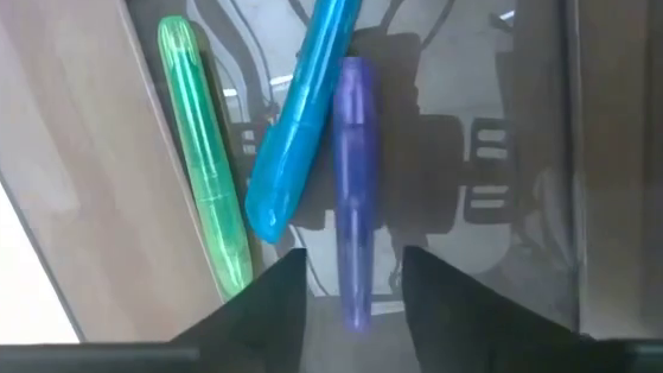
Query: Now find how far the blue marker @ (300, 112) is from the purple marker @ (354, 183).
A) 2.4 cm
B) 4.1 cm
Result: A
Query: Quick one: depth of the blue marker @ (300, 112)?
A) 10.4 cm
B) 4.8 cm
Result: A
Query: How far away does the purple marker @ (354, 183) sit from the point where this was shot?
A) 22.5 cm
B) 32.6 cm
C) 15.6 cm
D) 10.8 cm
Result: D
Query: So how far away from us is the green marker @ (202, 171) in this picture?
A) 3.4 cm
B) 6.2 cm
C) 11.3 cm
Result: C
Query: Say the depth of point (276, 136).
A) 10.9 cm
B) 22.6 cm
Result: A
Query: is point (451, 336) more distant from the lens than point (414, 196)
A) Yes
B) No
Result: B
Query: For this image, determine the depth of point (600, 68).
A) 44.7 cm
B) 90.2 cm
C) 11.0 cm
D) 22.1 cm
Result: C
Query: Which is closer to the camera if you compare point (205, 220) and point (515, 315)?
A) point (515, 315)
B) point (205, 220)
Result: A
